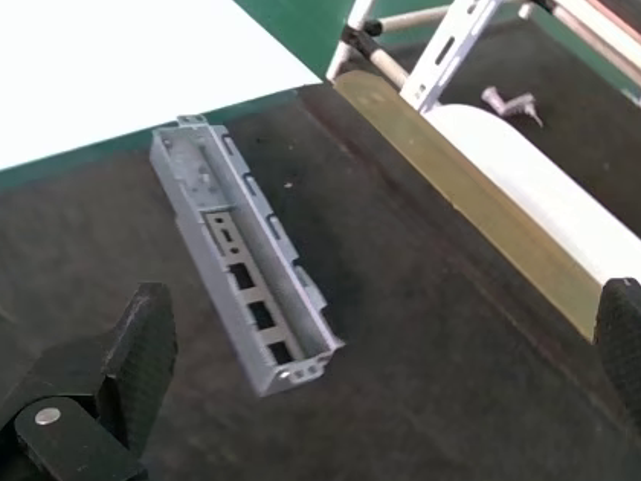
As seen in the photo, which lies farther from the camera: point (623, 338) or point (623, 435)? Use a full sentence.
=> Between point (623, 338) and point (623, 435), the greater distance from the camera belongs to point (623, 435).
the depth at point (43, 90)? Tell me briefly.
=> The image puts point (43, 90) at a depth of 451 mm.
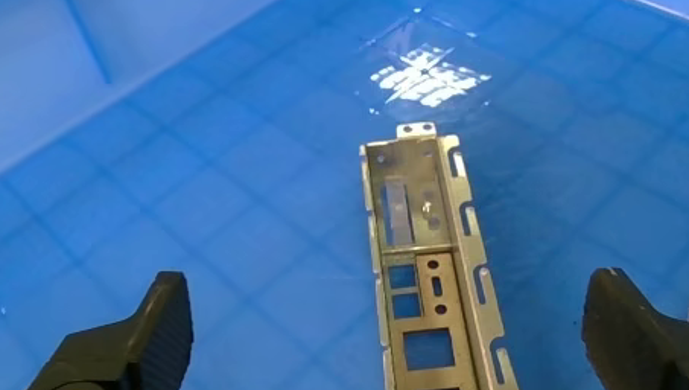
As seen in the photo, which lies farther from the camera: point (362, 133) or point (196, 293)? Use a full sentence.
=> Between point (362, 133) and point (196, 293), the greater distance from the camera belongs to point (362, 133).
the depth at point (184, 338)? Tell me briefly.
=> The image puts point (184, 338) at a depth of 148 mm.
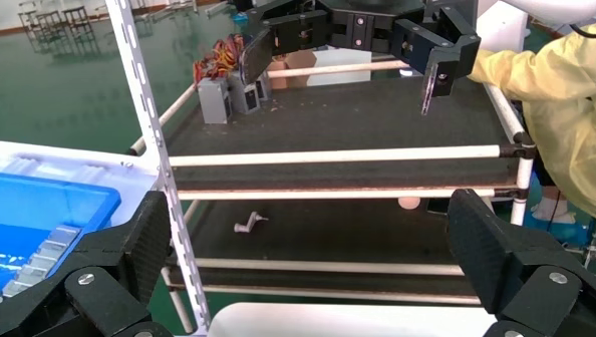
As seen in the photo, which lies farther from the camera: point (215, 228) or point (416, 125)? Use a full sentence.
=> Between point (215, 228) and point (416, 125), the greater distance from the camera belongs to point (215, 228).
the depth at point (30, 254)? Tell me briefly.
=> The image puts point (30, 254) at a depth of 497 mm.
